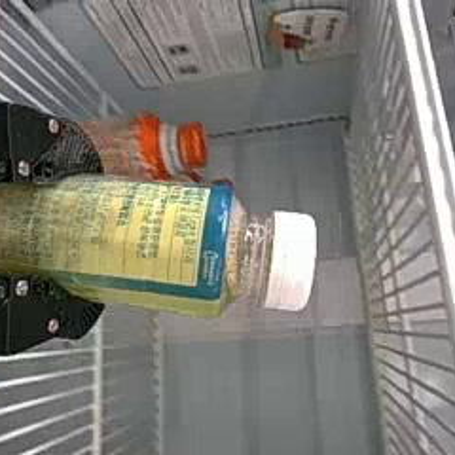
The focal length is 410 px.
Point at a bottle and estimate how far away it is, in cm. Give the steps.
Location: (156, 245)
Endpoints: (97, 300), (107, 177)
Apparent size = √((107 − 97)² + (300 − 177)²) = 123 px
True size ≈ 4.7 cm
Distance from the camera = focal length × true size / apparent size = 410 × 4.7 / 123 = 15.7 cm
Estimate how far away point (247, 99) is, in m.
0.513
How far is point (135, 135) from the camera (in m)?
0.322
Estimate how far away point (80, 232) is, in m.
0.146
